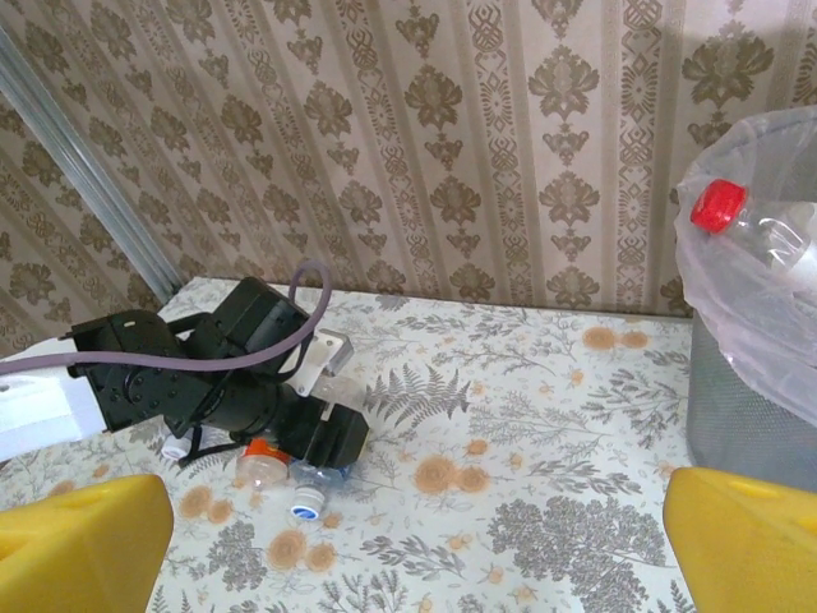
**What gripper opening do I need for the red cap at (721, 201)? Give it in cm. Roughly is fine. Just the number.**
2

**How far is the red cap at (721, 201) from where the picture was taken? Give it in cm. Roughly is fine. Just the number.**
28

